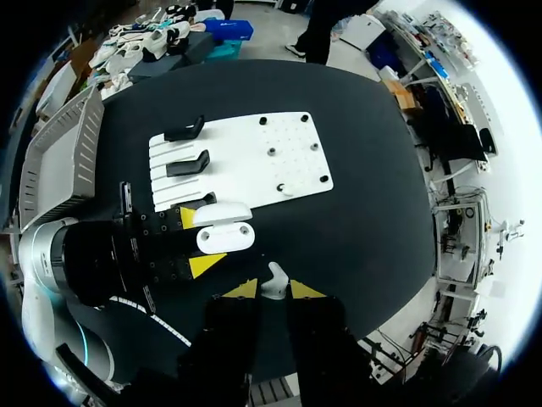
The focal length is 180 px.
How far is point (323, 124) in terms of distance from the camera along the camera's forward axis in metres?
0.321

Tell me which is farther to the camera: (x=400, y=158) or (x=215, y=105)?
(x=400, y=158)

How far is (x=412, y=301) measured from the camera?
1.464m

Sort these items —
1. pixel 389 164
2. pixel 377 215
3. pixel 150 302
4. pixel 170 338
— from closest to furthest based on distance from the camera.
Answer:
pixel 150 302 < pixel 170 338 < pixel 377 215 < pixel 389 164

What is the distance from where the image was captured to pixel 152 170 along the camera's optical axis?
0.231 metres

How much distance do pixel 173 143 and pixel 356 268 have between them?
404 mm

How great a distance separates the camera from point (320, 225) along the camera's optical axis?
0.303 meters

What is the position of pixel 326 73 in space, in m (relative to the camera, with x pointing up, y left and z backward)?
(0.360, -0.134, -0.343)

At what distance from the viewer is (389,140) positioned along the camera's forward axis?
0.375 metres

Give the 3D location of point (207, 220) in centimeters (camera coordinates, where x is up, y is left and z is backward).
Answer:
(-0.5, 5.2, -13.1)

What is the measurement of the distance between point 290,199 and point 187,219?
18.5 centimetres

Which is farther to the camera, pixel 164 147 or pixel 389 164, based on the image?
pixel 389 164

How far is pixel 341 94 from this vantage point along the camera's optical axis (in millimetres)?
345

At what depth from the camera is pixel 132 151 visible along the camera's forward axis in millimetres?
229

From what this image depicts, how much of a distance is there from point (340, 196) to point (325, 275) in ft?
0.484

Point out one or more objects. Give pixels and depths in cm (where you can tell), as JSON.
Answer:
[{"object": "open case", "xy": [224, 236], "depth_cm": 14.4}, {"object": "small white earbud", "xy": [278, 288]}]

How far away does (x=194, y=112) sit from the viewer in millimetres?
260

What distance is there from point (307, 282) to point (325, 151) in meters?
0.243
